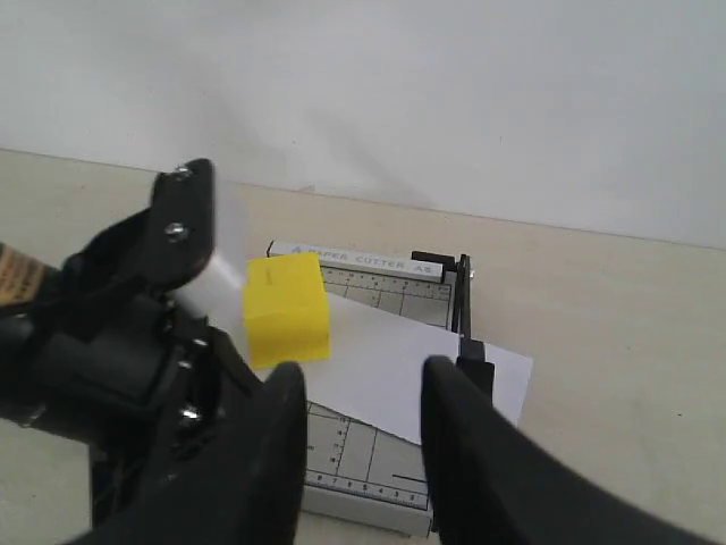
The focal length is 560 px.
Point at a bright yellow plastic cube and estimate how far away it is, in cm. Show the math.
Position in the image: (286, 315)
Endpoints: (243, 315), (327, 305)
Apparent span = √((327 - 243)² + (315 - 305)²) = 85 px
Real span ≈ 6.0 cm
Depth = focal length · real span / apparent span = 560 · 6.0 / 85 = 39.5 cm
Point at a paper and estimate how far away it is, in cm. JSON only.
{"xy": [369, 380], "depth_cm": 42.1}
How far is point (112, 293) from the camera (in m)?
0.205
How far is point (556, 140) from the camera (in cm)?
54.9
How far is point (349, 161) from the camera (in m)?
0.632
